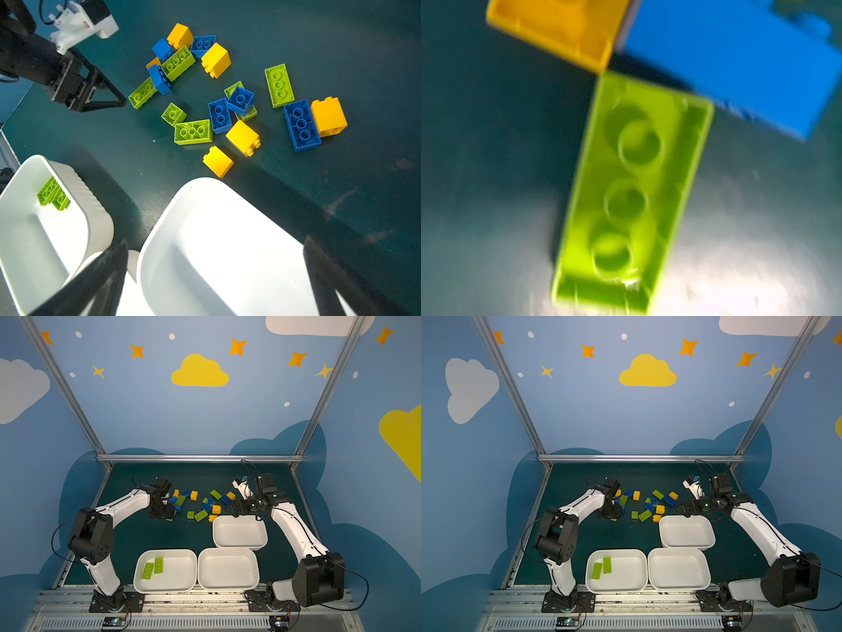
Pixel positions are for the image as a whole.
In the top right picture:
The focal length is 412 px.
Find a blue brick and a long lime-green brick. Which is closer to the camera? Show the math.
Blue brick: pixel (728, 44), depth ≈ 9.2 cm
Long lime-green brick: pixel (630, 195), depth ≈ 12.0 cm
Comparison: 9.2 < 12.0
Closer to the camera: blue brick
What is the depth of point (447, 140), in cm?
12.2
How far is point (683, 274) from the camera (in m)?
0.139
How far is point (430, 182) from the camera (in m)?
0.125
